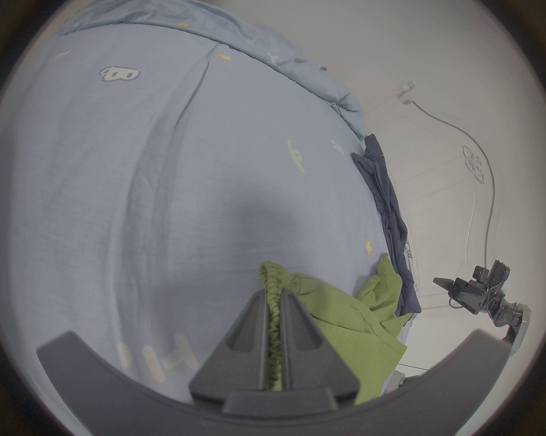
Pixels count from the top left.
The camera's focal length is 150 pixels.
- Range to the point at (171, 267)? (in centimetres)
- Maybe 7.2 centimetres.
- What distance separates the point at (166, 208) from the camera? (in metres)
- About 0.079 metres from the camera.
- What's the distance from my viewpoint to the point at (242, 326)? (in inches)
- 2.3 inches, roughly.
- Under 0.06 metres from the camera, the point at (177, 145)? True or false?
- False
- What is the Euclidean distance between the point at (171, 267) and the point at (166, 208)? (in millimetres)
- ~36 millimetres
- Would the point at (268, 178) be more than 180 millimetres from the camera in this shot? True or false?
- False
